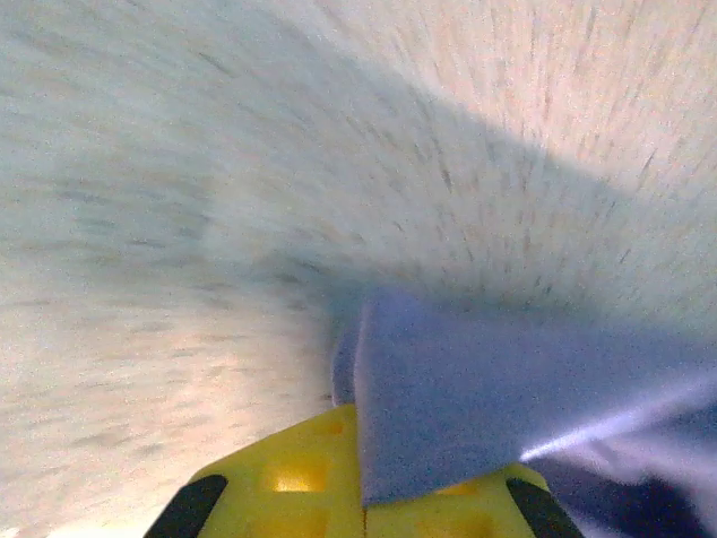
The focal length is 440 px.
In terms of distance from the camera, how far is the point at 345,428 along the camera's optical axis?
3.12 inches

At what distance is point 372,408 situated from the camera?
0.09 metres

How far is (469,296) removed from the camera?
0.15 meters

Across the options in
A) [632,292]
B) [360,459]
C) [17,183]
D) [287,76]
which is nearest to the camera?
[360,459]

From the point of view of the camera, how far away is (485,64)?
0.463 ft

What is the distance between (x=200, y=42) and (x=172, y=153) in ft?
0.09

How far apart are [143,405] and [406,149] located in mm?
102

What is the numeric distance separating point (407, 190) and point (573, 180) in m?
0.07

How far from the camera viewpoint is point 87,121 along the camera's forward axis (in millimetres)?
98

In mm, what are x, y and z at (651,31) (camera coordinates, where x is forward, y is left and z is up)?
(171, -116, 94)

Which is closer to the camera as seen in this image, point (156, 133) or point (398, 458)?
point (398, 458)

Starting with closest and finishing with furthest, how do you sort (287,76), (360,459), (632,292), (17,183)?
1. (360,459)
2. (17,183)
3. (287,76)
4. (632,292)

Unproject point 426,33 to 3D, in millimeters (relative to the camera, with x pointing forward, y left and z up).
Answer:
(130, -20, 70)

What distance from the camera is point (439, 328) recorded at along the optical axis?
142 millimetres

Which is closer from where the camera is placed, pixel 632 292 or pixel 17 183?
pixel 17 183

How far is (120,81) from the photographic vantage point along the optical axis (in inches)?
3.93

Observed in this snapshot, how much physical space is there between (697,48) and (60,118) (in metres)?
0.23

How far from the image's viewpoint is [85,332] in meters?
0.10

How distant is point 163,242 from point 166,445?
0.179ft

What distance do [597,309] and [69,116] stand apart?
192mm

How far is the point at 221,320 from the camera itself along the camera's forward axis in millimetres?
118

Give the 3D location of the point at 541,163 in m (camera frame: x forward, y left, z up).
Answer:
(0.157, -0.066, 0.038)

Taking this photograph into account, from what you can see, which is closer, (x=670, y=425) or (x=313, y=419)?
(x=313, y=419)
